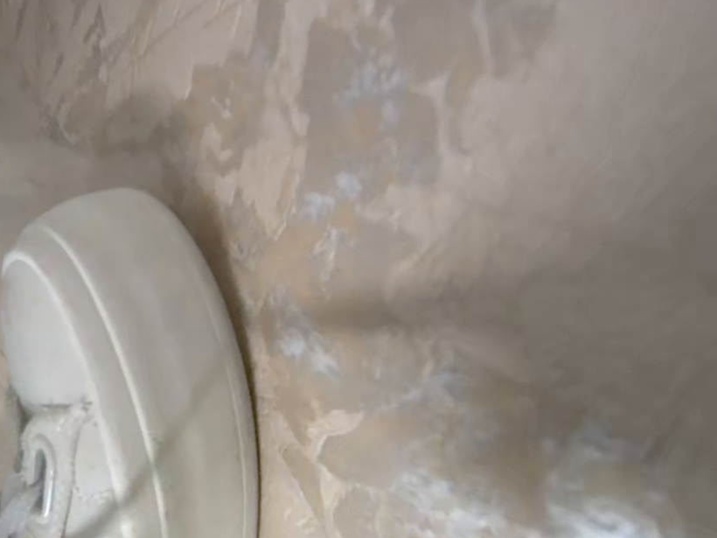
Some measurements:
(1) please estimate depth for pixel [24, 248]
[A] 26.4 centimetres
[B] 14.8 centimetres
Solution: [B] 14.8 centimetres
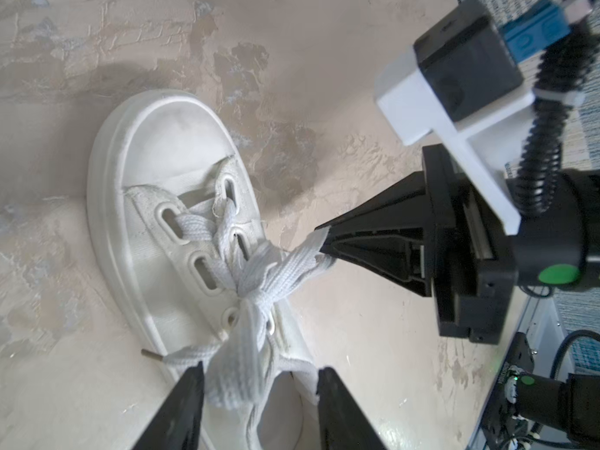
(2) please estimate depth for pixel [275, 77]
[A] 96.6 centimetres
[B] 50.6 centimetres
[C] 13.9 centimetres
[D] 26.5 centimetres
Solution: [D] 26.5 centimetres
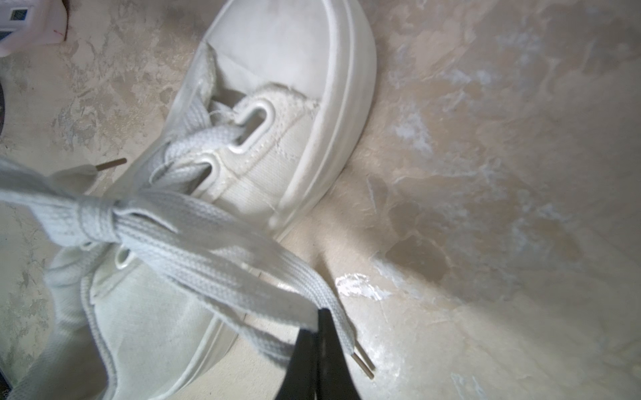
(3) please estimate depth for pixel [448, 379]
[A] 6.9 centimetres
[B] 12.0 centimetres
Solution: [B] 12.0 centimetres
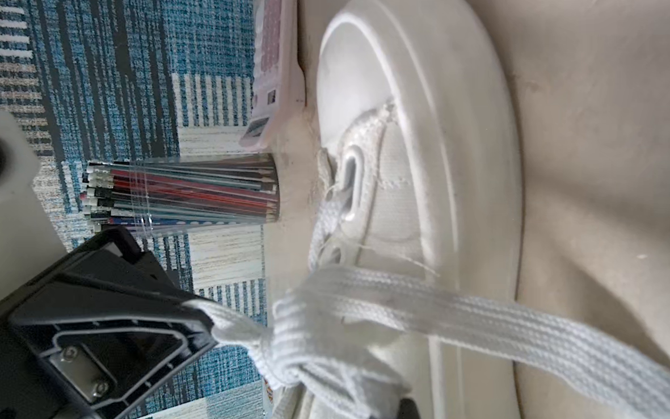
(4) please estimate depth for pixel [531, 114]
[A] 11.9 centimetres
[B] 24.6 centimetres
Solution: [A] 11.9 centimetres
